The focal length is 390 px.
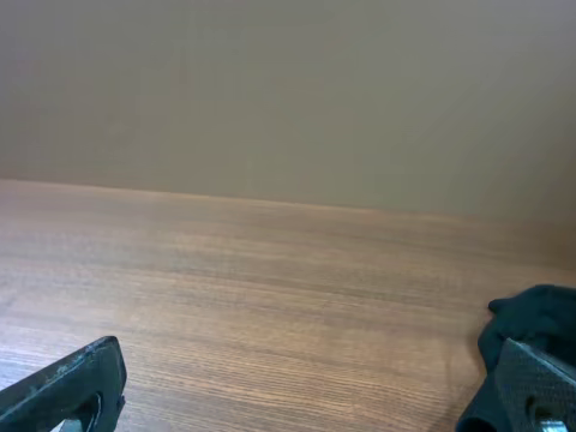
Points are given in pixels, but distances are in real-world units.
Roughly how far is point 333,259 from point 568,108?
37.5 cm

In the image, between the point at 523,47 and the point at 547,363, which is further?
the point at 523,47

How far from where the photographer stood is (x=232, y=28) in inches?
21.59

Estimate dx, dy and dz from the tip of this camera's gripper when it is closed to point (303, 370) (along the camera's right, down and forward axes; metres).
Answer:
(0.005, 0.096, 0.234)

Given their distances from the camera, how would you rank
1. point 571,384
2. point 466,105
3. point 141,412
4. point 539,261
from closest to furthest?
point 571,384 < point 141,412 < point 539,261 < point 466,105

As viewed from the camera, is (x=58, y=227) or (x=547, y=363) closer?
(x=547, y=363)

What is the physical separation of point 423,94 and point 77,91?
542 mm

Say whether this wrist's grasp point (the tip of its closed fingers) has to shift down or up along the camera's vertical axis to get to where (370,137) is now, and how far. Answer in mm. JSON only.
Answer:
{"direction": "up", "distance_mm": 151}

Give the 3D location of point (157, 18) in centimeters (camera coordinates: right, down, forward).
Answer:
(-18.4, -28.2, 56.8)

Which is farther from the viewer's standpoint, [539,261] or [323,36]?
[323,36]

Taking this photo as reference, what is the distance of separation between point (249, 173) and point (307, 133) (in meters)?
0.121

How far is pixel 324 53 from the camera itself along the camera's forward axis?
1.748 feet

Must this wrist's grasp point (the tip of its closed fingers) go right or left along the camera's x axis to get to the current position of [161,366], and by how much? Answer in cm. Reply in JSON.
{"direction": "left", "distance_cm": 11.4}

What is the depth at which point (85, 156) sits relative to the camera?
2.318 ft

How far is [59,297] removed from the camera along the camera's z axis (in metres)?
0.431

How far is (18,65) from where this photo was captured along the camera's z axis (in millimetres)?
657

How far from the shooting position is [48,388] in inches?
2.79

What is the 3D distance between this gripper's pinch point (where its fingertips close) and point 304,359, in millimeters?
260

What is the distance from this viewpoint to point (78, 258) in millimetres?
502

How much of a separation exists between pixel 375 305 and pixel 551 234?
0.322 m

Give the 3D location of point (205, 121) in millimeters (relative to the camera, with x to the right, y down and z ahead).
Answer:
(-127, -148, 623)

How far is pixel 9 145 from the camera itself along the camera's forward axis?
2.414ft

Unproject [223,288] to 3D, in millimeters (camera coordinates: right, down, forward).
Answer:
(-69, 80, 435)

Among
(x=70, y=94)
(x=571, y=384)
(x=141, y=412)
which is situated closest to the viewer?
(x=571, y=384)

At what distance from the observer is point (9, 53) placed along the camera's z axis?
650 mm

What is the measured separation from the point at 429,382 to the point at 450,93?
1.258 ft

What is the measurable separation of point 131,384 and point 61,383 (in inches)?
11.07
